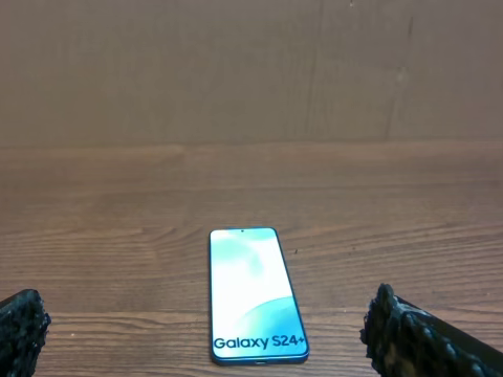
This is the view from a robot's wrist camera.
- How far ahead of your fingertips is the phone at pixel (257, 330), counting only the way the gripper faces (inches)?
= 4.8
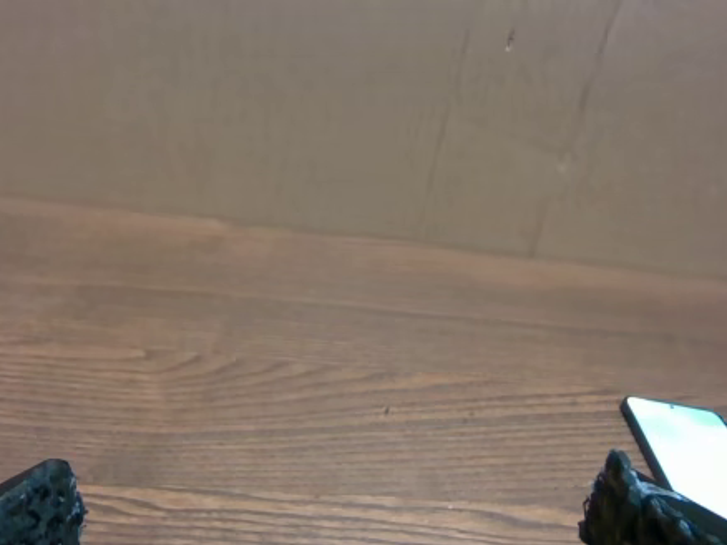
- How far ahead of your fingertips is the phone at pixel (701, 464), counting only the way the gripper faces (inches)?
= 8.1
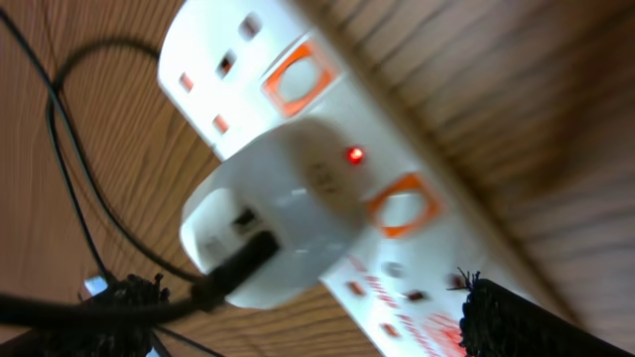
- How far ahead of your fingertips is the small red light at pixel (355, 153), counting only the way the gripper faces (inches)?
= 1.1
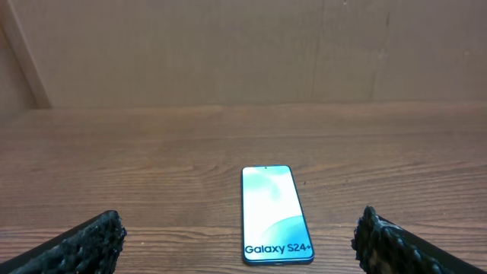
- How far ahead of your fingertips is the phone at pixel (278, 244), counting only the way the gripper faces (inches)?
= 4.6
